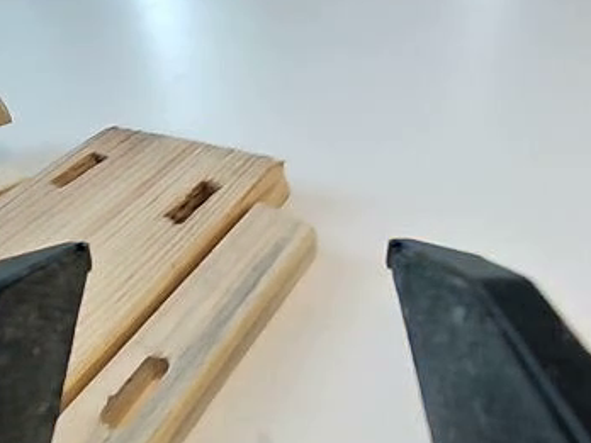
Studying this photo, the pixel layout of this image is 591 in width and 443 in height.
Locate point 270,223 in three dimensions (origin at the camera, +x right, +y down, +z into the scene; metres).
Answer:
(-0.012, 0.001, 0.238)

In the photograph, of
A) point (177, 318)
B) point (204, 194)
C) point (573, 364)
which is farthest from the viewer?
point (204, 194)

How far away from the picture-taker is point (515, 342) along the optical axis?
0.210 feet

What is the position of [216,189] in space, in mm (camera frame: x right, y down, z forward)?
(-40, -16, 256)

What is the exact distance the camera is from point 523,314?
6.8cm

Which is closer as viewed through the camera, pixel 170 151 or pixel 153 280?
pixel 153 280

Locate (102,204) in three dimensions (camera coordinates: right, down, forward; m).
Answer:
(-0.098, -0.009, 0.255)

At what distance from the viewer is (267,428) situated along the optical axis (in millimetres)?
181

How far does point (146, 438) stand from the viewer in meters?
0.158

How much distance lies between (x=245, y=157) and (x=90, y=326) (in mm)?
123

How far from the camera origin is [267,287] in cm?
20.7

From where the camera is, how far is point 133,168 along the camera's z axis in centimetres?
28.0

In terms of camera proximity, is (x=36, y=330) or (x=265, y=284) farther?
(x=265, y=284)

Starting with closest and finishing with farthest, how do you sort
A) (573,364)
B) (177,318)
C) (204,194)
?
(573,364) → (177,318) → (204,194)

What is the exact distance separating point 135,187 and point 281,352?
12.1cm

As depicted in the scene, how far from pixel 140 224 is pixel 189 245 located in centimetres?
3.2

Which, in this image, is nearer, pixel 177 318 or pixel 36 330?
pixel 36 330

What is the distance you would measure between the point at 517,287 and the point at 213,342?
0.132m

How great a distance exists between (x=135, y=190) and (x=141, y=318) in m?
0.088

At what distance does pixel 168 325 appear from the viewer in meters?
0.191

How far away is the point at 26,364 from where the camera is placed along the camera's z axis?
0.242 ft

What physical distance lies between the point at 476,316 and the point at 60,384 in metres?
0.068

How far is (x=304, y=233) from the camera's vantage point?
23.3cm
